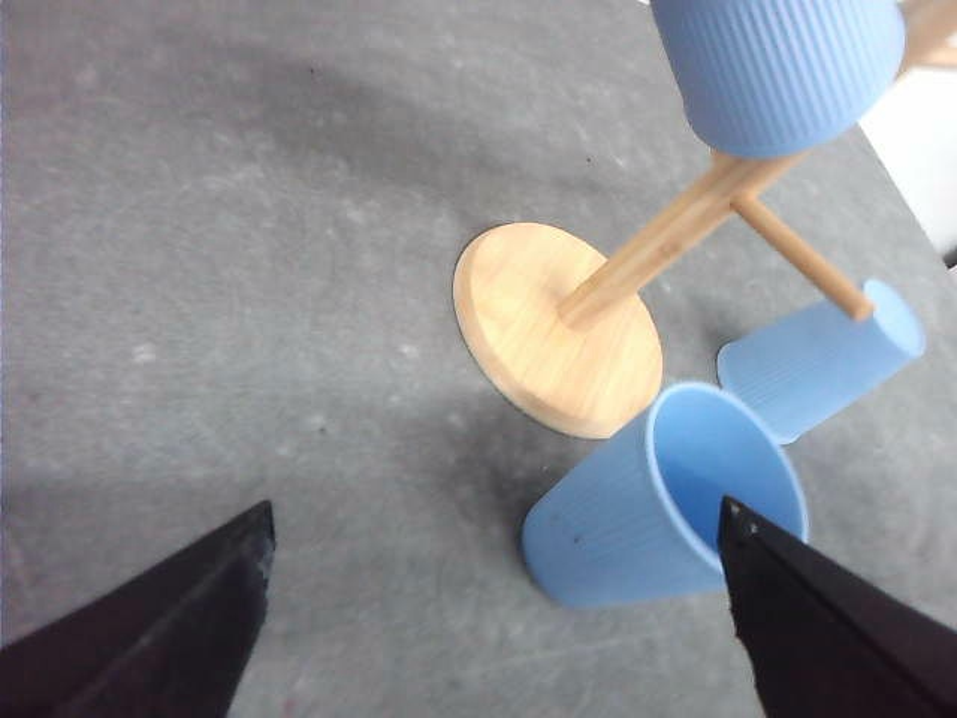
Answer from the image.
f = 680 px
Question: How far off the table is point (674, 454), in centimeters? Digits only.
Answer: 7.3

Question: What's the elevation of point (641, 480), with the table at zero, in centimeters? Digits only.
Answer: 10.3

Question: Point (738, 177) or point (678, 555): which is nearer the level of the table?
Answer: point (678, 555)

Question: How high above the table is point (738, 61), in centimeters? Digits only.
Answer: 20.4

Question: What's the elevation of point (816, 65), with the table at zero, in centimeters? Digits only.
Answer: 21.9

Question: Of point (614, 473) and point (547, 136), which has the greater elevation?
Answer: point (614, 473)

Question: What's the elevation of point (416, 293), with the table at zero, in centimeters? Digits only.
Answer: 0.0

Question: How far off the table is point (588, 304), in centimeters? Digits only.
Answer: 3.4

